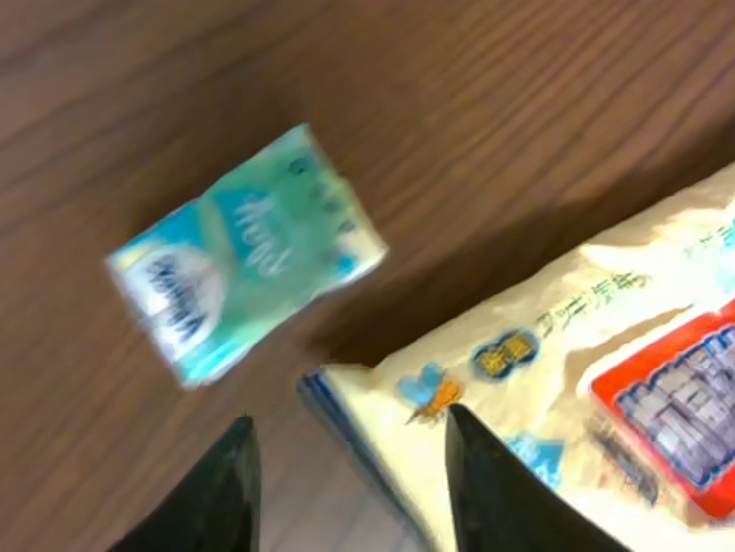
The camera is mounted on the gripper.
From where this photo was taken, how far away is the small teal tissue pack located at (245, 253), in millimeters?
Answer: 150 millimeters
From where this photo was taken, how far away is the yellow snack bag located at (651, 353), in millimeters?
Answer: 157 millimeters
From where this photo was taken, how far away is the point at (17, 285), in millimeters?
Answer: 172 millimeters
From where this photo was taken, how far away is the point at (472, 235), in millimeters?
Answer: 189 millimeters
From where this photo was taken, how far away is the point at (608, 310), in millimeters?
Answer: 161 millimeters
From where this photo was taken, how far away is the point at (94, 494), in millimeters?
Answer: 171 millimeters
